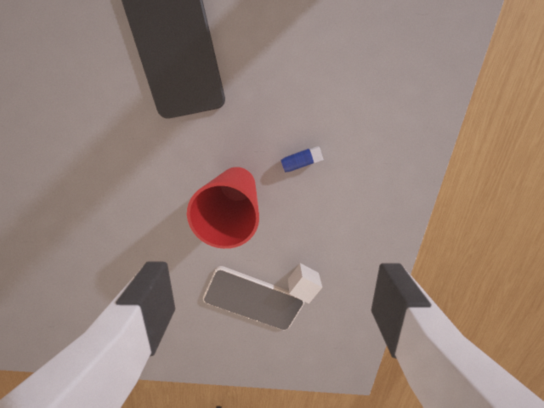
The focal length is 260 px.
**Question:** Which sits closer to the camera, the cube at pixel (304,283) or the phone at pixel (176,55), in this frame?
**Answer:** phone

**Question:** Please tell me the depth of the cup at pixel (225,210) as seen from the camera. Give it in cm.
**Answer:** 31

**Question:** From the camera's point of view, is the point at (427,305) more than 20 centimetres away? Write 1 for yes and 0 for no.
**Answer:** 0

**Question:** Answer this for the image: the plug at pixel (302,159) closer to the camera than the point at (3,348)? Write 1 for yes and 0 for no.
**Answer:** 1

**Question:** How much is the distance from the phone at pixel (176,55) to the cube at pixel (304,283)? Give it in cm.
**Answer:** 30

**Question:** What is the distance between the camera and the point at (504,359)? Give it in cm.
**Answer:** 151

